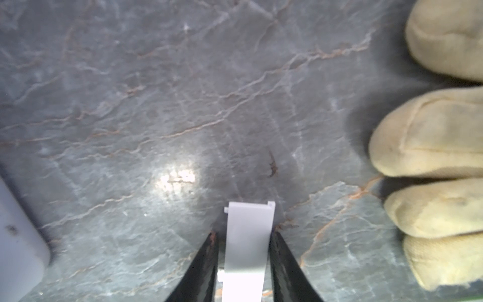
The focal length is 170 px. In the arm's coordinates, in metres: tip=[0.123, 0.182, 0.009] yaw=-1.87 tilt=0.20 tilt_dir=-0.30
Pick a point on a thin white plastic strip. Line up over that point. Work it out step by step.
Thin white plastic strip: pixel (248, 243)
Going straight down, the gripper lands at: (243, 243)
Gap right in the image ≈ 0.003 m
Gap up in the image ≈ 0.001 m
Image right, in the arm's axes = (cos(yaw), sin(yaw)) = (cos(-1.87), sin(-1.87)) = (-0.295, -0.956)
Image up, in the arm's axes = (-sin(yaw), cos(yaw)) = (0.956, -0.295)
Move = gap right × image right + gap up × image up = 0.003 × (-0.295, -0.956) + 0.001 × (0.956, -0.295) = (0.000, -0.003) m
New position = tip + move = (0.123, 0.182) + (0.000, -0.003) = (0.123, 0.179) m
Distance to move = √(0.000² + (-0.003)²) = 0.003 m
Lined up before the move (within 0.02 m)? 0.003 < 0.02, so yes
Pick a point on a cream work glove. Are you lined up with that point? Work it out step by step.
Cream work glove: pixel (430, 147)
Going straight down, the gripper lands at: (243, 243)
Gap right in the image ≈ 0.075 m
Gap up in the image ≈ 0.057 m
Image right, in the arm's axes = (cos(yaw), sin(yaw)) = (cos(-1.87), sin(-1.87)) = (-0.295, -0.956)
Image up, in the arm's axes = (-sin(yaw), cos(yaw)) = (0.956, -0.295)
Move = gap right × image right + gap up × image up = 0.075 × (-0.295, -0.956) + 0.057 × (0.956, -0.295) = (0.032, -0.089) m
New position = tip + move = (0.123, 0.182) + (0.032, -0.089) = (0.155, 0.093) m
Distance to move = √(0.032² + (-0.089)²) = 0.095 m
Lined up (within 0.02 m)? 0.095 ≥ 0.02, so no
